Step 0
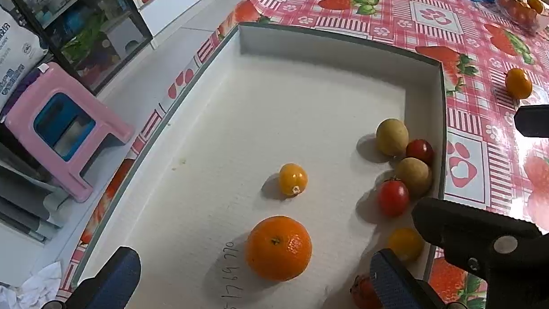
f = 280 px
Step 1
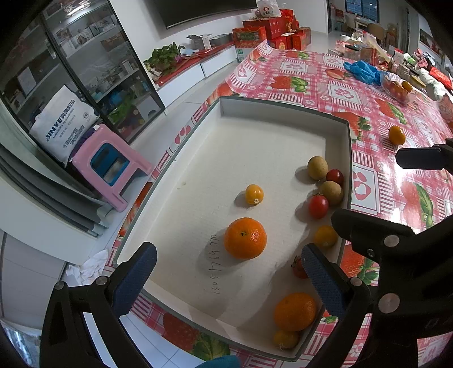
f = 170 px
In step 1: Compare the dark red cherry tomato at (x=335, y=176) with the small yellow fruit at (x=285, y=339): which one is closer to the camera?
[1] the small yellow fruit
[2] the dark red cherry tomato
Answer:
1
